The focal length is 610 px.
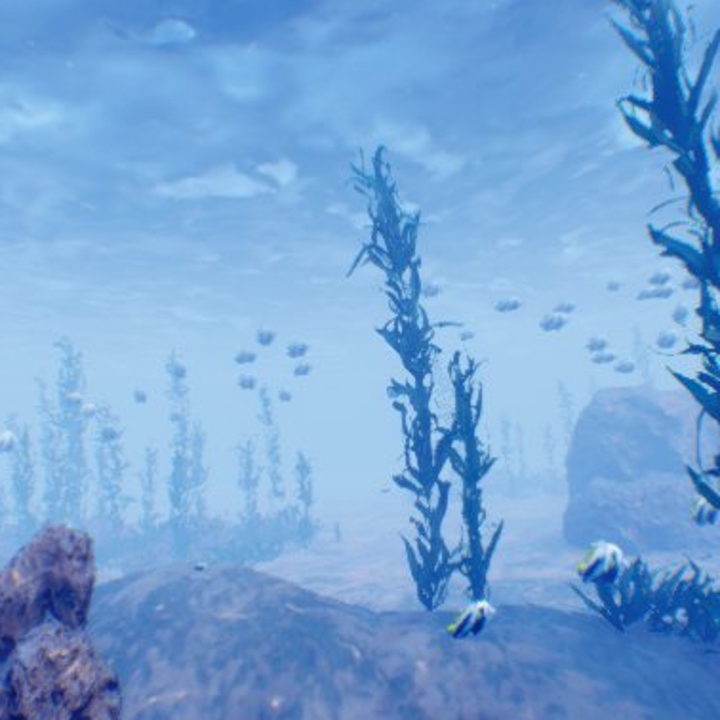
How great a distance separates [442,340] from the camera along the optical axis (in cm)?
6044

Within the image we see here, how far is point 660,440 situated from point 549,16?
12417 millimetres

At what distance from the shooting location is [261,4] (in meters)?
13.1

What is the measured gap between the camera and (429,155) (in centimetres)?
2031

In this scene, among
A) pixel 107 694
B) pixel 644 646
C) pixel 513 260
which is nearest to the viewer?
pixel 107 694

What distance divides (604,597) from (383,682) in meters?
2.97

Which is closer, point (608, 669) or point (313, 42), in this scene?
point (608, 669)

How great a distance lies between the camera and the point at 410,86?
1632 cm

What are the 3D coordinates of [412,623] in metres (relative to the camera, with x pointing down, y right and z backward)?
(3.19, 0.66, -7.24)

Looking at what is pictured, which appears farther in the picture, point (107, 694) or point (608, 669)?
point (608, 669)

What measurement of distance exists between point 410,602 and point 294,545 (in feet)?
32.8

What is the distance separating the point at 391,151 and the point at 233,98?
5.53 meters

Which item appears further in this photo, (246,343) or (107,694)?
(246,343)

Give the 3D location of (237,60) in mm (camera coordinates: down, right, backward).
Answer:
(-7140, -2862, -14961)

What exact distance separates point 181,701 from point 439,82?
1525cm

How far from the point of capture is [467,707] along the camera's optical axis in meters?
5.83

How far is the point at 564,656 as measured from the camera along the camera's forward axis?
6488 mm

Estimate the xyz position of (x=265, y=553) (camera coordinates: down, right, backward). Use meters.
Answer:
(6.42, -3.05, -20.30)

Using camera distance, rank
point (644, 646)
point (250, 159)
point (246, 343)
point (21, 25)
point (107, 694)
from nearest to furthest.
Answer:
1. point (107, 694)
2. point (644, 646)
3. point (21, 25)
4. point (250, 159)
5. point (246, 343)

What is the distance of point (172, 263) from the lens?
30.7 meters

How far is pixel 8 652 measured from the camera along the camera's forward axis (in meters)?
4.37

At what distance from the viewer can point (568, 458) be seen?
64.8 ft

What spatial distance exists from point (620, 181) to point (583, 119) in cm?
594
